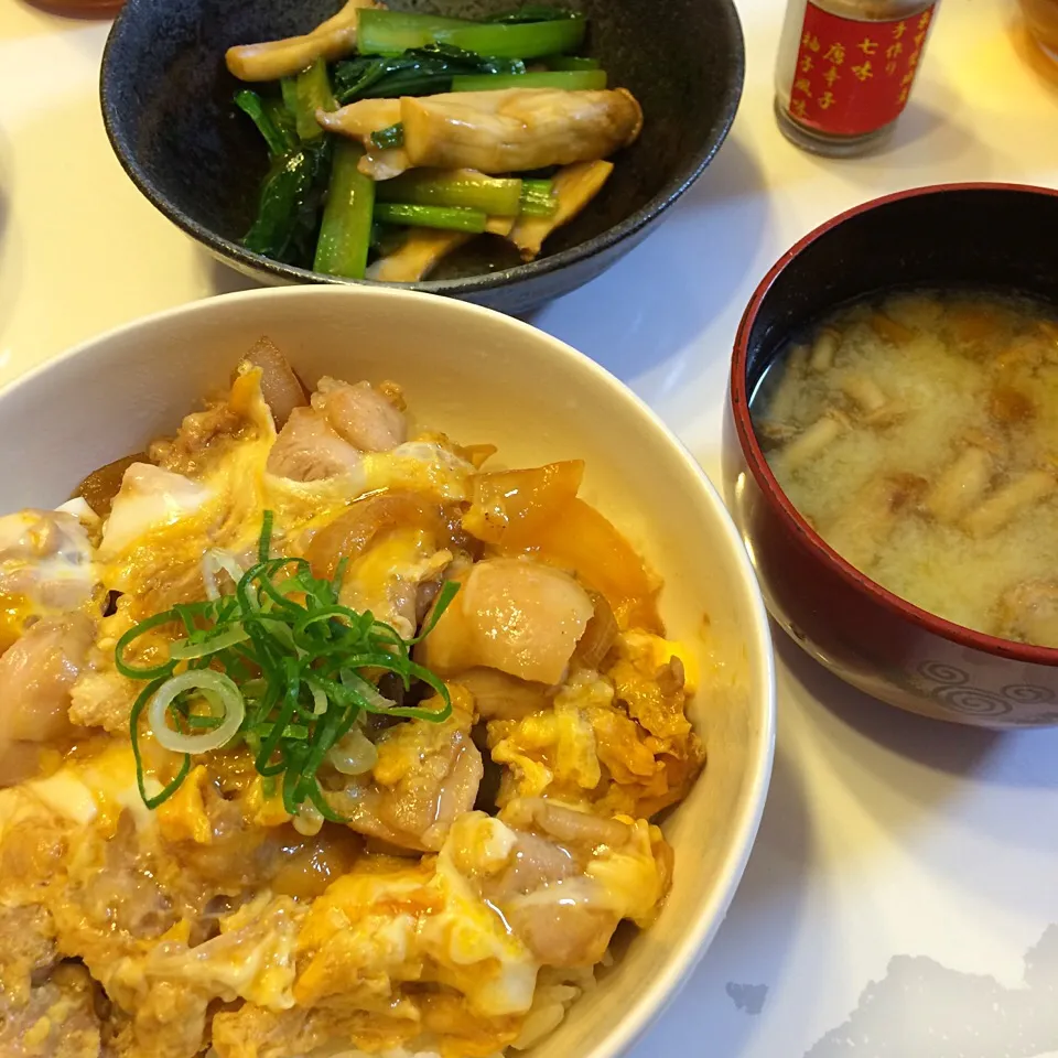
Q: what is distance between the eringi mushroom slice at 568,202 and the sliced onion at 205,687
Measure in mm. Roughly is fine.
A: Around 181 mm, point to point.
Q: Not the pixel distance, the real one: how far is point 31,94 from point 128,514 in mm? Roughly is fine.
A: It comes to 187 mm.
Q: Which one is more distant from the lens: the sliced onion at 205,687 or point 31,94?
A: Point 31,94 lies farther out.
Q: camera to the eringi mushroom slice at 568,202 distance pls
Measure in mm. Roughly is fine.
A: It's 395 mm away.
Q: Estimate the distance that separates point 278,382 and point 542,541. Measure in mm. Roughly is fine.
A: Estimated: 63 mm.
